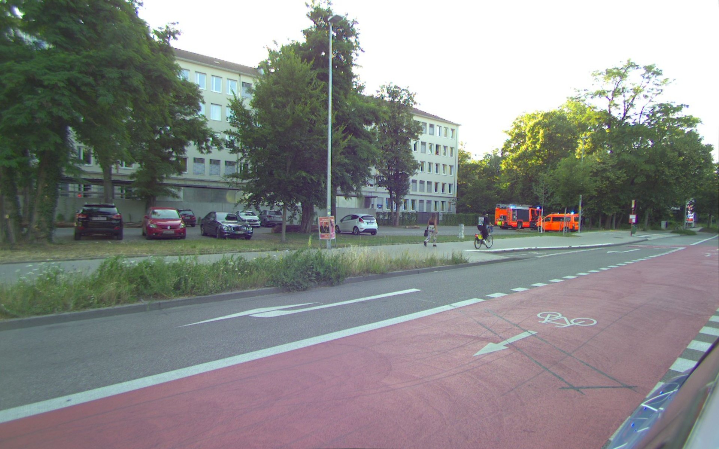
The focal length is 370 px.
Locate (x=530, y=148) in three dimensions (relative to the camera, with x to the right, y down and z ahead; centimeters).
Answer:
(2777, -1090, 5876)

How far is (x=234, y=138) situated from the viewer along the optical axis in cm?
1604

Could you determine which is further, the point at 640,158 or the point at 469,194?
the point at 469,194

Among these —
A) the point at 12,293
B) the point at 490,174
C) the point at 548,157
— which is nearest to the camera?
the point at 12,293

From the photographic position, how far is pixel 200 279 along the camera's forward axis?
7.23m

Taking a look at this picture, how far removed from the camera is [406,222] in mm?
49242

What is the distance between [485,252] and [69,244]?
52.6 feet

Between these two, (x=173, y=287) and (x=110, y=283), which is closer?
(x=110, y=283)

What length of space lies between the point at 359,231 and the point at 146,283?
1893 centimetres

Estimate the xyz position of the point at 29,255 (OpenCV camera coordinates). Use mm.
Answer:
(-8419, 881, 9613)

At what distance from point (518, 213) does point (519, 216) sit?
1.39 ft

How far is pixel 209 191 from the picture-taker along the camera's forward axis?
35375mm

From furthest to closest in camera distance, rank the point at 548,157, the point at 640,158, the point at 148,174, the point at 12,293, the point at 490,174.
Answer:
the point at 490,174 > the point at 548,157 > the point at 640,158 > the point at 148,174 > the point at 12,293

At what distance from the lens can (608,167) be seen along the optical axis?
46305 mm

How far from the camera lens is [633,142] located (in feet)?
146

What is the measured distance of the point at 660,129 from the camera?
46139 millimetres

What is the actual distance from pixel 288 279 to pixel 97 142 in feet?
37.2

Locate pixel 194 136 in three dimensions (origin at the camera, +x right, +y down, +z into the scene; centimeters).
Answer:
(-1406, -706, 3257)

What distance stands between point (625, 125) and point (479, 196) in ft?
73.6

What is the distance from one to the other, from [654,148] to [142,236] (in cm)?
5373

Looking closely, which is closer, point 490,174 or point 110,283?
point 110,283

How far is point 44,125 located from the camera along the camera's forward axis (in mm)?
11345

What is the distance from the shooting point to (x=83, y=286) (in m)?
6.42
